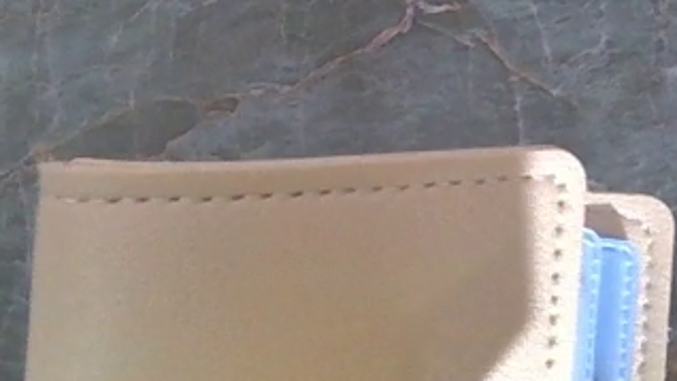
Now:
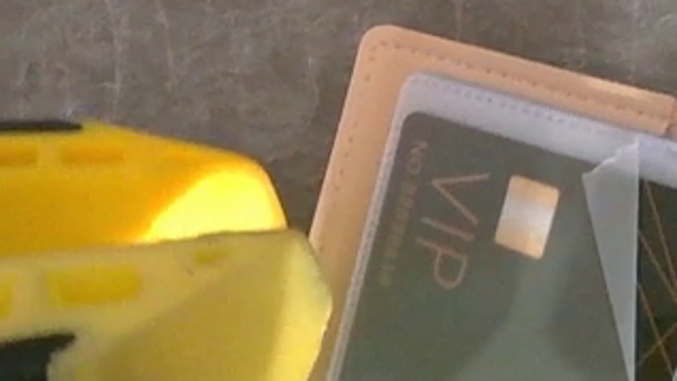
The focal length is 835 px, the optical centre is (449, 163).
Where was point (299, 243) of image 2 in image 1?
moved
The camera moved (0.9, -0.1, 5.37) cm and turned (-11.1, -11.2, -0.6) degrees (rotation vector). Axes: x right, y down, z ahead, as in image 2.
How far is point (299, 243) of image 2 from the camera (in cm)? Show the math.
Same point in image 1: it moved, so can't triangulate
Depth ≈ 10.9 cm
